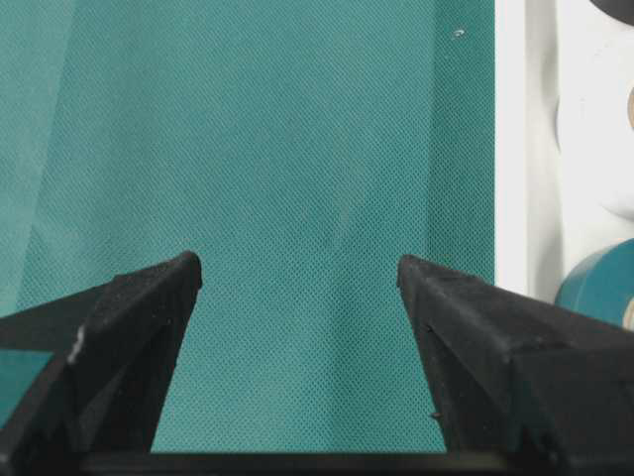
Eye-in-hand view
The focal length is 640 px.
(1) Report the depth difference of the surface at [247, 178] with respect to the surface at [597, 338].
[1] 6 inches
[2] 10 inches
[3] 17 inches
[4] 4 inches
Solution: 1
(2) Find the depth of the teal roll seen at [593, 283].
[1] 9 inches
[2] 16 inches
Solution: 1
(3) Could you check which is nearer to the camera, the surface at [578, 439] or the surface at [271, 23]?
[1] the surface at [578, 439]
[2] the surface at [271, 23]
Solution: 1
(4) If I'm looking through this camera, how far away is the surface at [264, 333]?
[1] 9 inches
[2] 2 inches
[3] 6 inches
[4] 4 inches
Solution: 1
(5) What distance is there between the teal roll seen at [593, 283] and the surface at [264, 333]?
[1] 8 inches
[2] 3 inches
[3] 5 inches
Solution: 3
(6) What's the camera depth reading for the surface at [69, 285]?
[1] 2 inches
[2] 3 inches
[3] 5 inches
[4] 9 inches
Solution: 4
